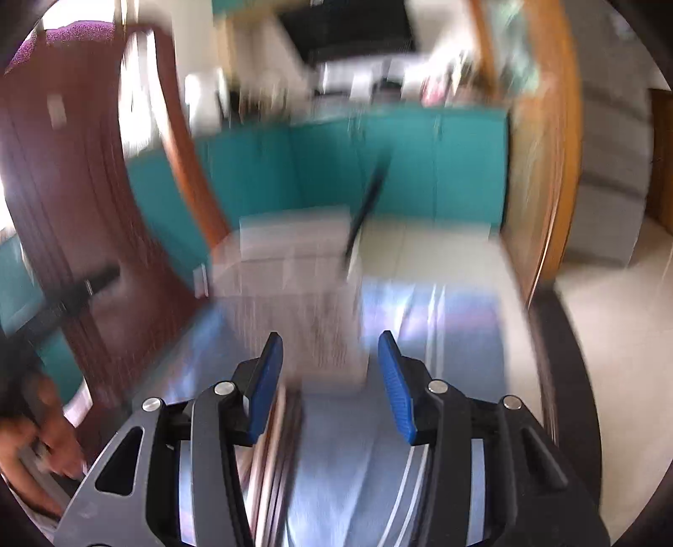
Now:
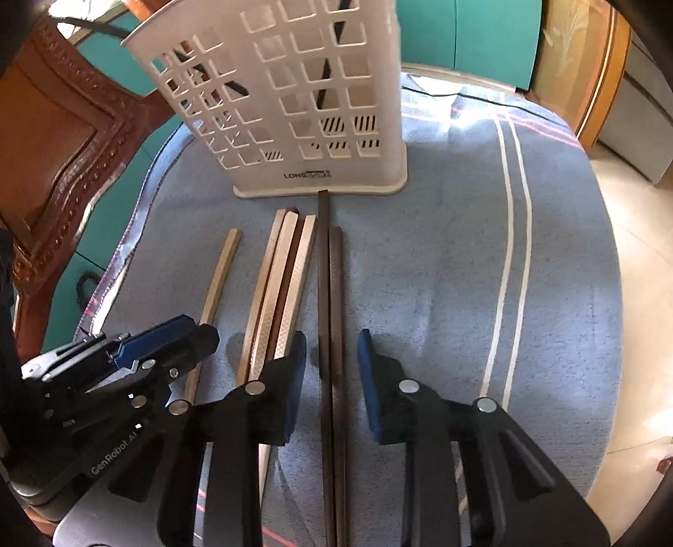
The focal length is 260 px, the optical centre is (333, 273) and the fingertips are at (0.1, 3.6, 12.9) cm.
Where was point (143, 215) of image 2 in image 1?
[189, 362]
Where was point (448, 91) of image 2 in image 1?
[404, 291]
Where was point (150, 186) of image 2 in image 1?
[196, 343]
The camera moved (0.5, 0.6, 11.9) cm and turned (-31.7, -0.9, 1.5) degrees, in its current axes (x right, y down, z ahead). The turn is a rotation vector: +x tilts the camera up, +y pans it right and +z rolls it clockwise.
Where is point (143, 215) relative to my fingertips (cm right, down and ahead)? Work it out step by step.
In image 1: (189, 362)
Lens distortion: too large to triangulate
Estimated depth ≈ 20.9 cm
Right of the camera ≈ -19.5 cm
Down from the camera ≈ -6.0 cm
From the fingertips = (right, down, depth) − fingertips = (-19.5, -6.0, 20.9) − (0.1, 3.6, 12.9) = (-19.6, -9.6, 8.0) cm
Between the fingers? no
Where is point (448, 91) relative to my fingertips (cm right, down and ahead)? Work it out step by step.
In image 1: (404, 291)
Lens distortion: too large to triangulate
Estimated depth ≈ 18.5 cm
Right of the camera ≈ 11.0 cm
Down from the camera ≈ -17.5 cm
From the fingertips = (right, down, depth) − fingertips = (11.0, -17.5, 18.5) − (0.1, 3.6, 12.9) = (10.9, -21.1, 5.6) cm
Between the fingers? no
